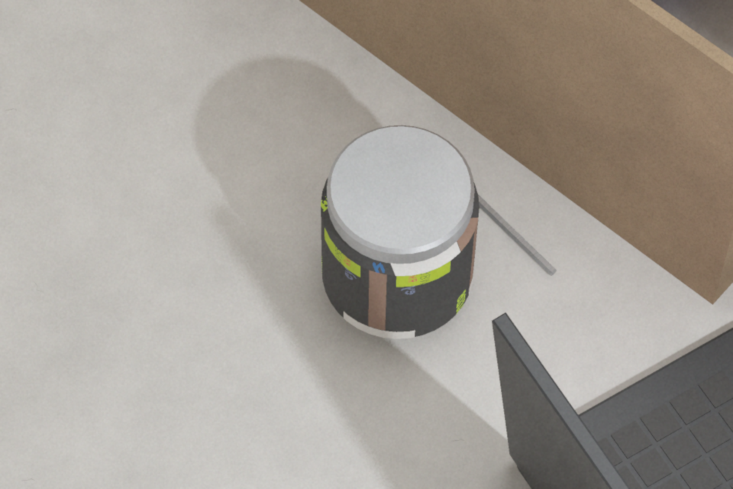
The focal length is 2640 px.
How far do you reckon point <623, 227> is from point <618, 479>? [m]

0.29

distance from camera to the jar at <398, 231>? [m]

1.37

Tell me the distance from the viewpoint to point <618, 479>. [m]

1.20

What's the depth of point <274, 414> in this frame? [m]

1.43

